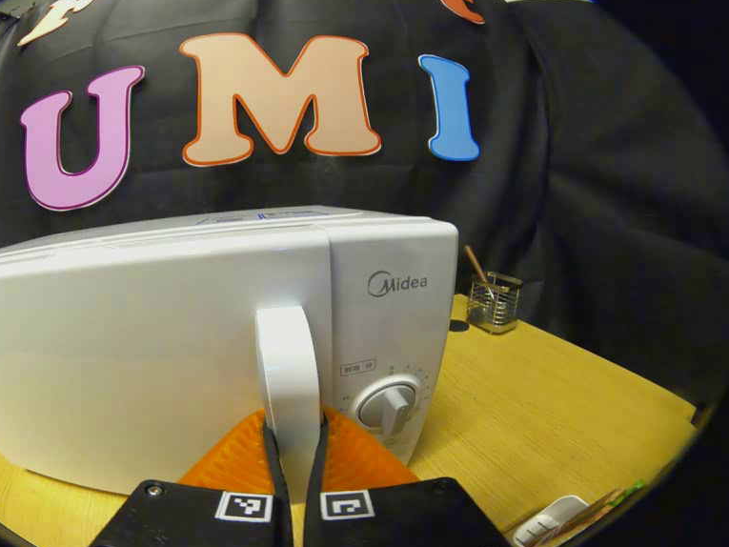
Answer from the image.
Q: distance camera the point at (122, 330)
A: 96 mm
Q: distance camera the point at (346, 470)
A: 87 mm
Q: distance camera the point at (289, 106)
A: 429 mm
